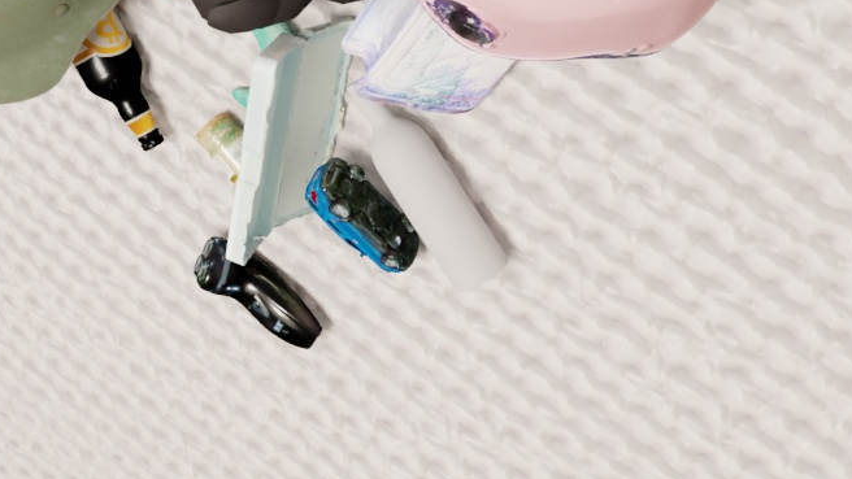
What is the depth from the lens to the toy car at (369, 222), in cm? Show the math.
Edge pixels: (316, 168), (411, 264)
Physical size across the line of sight ≈ 11.7 cm
Size in the image = √((411 − 316)² + (264 − 168)²) = 135 px
Focal length ≈ 1190 px
Distance from the camera = focal length × physical size / size in the image = 1190 × 11.7 / 135 = 103.1 cm
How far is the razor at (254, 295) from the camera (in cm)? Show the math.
Edge pixels: (201, 253), (321, 329)
Physical size across the line of sight ≈ 13.7 cm
Size in the image = √((321 − 201)² + (329 − 253)²) = 142 px
Distance from the camera = focal length × physical size / size in the image = 1190 × 13.7 / 142 = 114.8 cm
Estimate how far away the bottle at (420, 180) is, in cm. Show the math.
Edge pixels: (357, 95), (480, 286)
Physical size across the line of sight ≈ 19.2 cm
Size in the image = √((480 − 357)² + (286 − 95)²) = 227 px
Distance from the camera = focal length × physical size / size in the image = 1190 × 19.2 / 227 = 100.7 cm
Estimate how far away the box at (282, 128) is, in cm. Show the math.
Edge pixels: (277, 39), (246, 262)
Physical size across the line of sight ≈ 19.1 cm
Size in the image = √((277 − 246)² + (262 − 39)²) = 225 px
Distance from the camera = focal length × physical size / size in the image = 1190 × 19.1 / 225 = 101.0 cm
